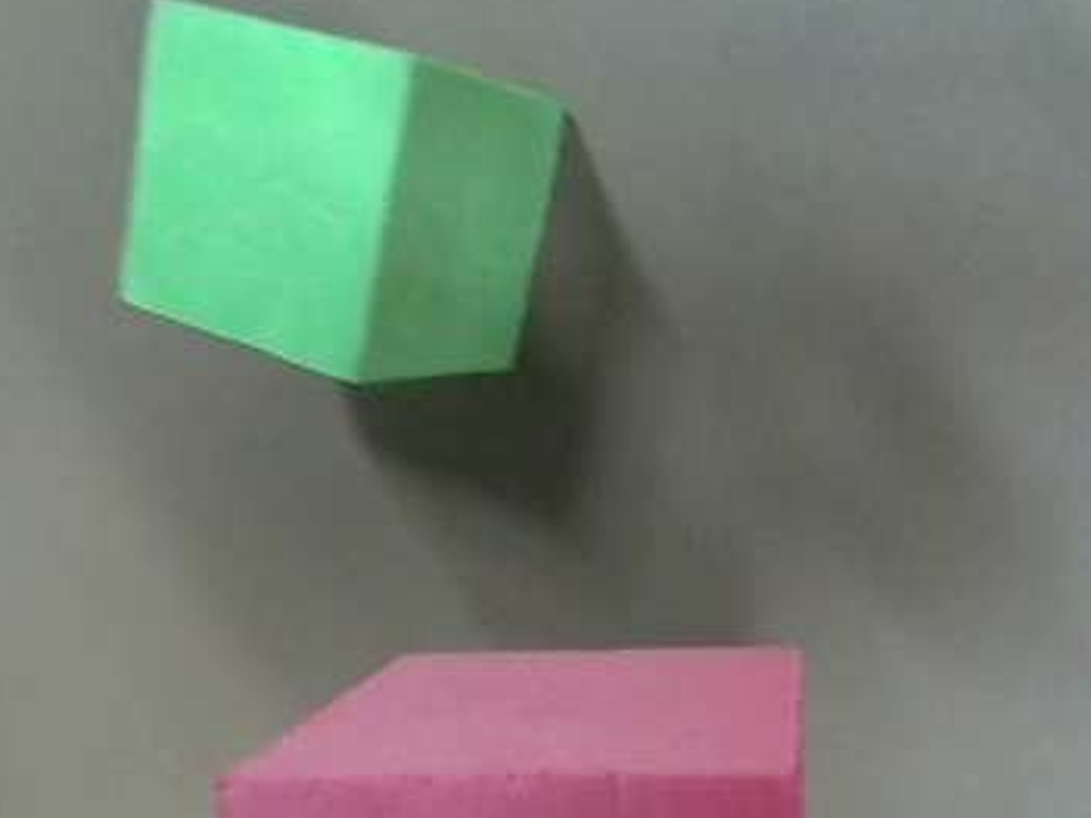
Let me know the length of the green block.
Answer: around 8 centimetres
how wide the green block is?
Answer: around 6 centimetres
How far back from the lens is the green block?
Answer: around 22 centimetres
